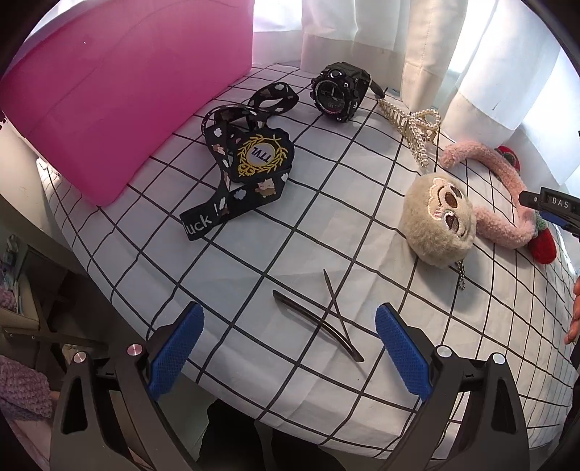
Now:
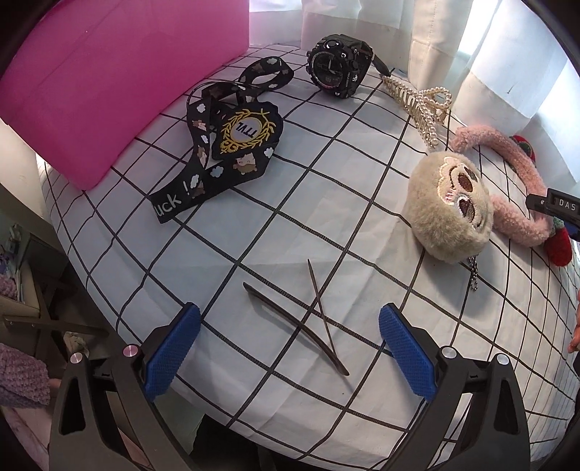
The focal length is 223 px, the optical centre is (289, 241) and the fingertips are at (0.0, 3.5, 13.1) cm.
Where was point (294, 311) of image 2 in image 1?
[314, 312]
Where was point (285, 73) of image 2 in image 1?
[291, 97]
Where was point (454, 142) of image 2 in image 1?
[442, 160]
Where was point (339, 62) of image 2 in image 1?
[342, 91]
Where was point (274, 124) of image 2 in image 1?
[286, 150]
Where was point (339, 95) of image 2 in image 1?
[340, 120]
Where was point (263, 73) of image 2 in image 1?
[270, 97]
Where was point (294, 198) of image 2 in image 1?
[308, 217]
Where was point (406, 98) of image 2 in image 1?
[400, 120]
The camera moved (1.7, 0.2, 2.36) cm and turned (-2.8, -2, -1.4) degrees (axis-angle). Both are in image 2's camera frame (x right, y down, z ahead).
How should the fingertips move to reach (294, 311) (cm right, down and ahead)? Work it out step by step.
In image 1: (314, 312)
Lens distortion: small
With the camera's turn undone = (314, 312) rotated by (2.8, 2, 1.4) degrees = (320, 301)
Shift in x = 320 - 294 = 26 px
Pixels from centre = 320 - 289 = 31 px
Depth = (focal length * move right - pixels from centre * move ahead) / shift = (223 * 1.7 - 31 * 2.36) / 26 = (379.1 - 73.16) / 26 = 305.94 / 26 = 11.8 cm
Right of the camera = (x - centre x) * depth / focal length = (294 - 289) * 11.8 / 223 = 0.3 cm
Down from the camera = (y - centre y) * depth / focal length = (311 - 241) * 11.8 / 223 = 3.7 cm
Offset = (right, down, depth) - fingertips = (0.3, 3.7, 11.8) - (0.0, 3.5, 13.1) = (0.3, 0.2, -1.3) cm
Between the fingers? yes
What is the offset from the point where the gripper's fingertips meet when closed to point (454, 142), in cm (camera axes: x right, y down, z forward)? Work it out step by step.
In image 1: (442, 160)
Lens distortion: too large to triangulate
Estimated depth ~ 15.9 cm
Right of the camera ~ 16.3 cm
Down from the camera ~ -9.8 cm
Offset = (right, down, depth) - fingertips = (16.3, -9.8, 15.9) - (0.0, 3.5, 13.1) = (16.3, -13.3, 2.8) cm
Between the fingers? no
